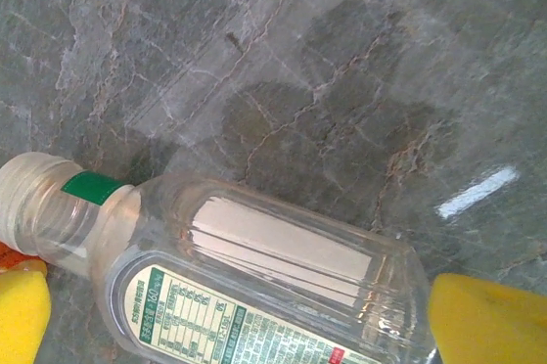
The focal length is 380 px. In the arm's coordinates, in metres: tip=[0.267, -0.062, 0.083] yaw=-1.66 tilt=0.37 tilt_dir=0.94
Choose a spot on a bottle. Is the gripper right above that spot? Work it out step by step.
Bottle: at (228, 284)
Where the gripper would land: (267, 237)
Error right in the picture ≈ -0.009 m
Error up in the picture ≈ -0.011 m
Picture right, in the arm's axes = (cos(yaw), sin(yaw)) = (cos(-1.66), sin(-1.66)) = (-0.089, -0.996)
Picture up, in the arm's axes = (-sin(yaw), cos(yaw)) = (0.996, -0.089)
Move = error right × picture right + error up × picture up = -0.009 × (-0.089, -0.996) + (-0.011) × (0.996, -0.089) = (-0.010, 0.010) m
Target = tip + move = (0.267, -0.062) + (-0.010, 0.010) = (0.257, -0.052) m
Length of the move = √((-0.010)² + 0.010²) = 0.014 m
Lined up (within 0.02 m)? 0.014 < 0.02, so yes
